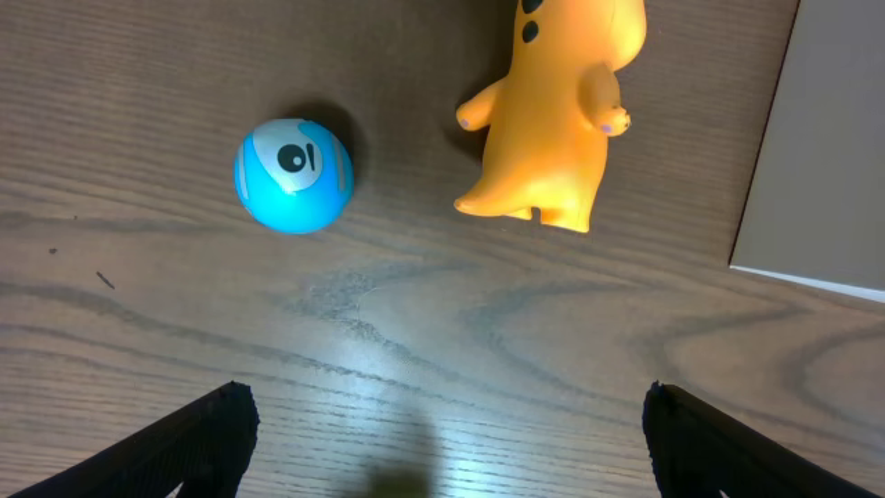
[request] Does the blue ball measure less than 20 millimetres from side to side?
[reply] Nope
